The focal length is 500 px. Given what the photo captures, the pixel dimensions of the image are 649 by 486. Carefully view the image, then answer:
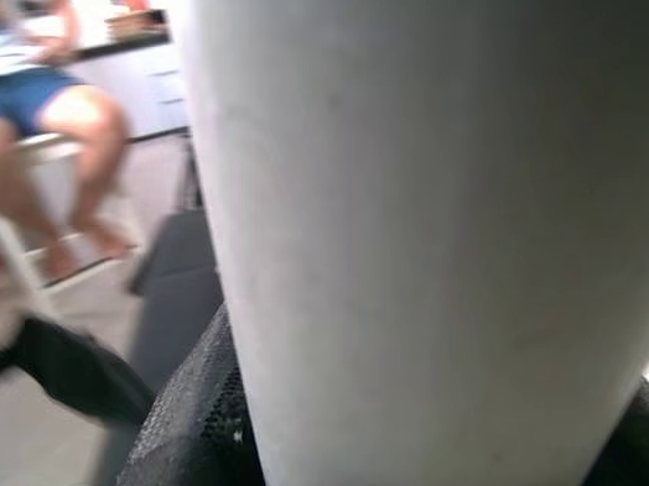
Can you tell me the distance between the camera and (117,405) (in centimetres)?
20.5

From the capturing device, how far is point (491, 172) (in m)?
0.04

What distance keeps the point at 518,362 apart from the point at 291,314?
0.079ft

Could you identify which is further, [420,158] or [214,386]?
[214,386]

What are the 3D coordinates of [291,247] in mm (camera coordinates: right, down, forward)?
(-3, 0, 49)

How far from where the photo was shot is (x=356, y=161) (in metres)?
0.04

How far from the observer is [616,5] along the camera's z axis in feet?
0.11

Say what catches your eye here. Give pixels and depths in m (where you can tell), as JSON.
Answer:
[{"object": "person", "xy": [31, 115]}, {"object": "leg", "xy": [442, 213], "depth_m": 0.043}]

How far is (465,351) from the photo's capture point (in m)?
0.05

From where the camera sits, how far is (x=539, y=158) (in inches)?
1.56

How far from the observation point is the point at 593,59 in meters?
0.04

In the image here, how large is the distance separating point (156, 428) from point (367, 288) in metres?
0.03

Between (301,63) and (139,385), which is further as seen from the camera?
(139,385)

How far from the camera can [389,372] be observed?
54 mm

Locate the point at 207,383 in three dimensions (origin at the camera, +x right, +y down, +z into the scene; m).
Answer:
(-0.014, 0.017, 0.063)

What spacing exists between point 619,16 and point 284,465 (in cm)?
5.6

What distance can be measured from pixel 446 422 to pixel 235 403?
0.97 inches
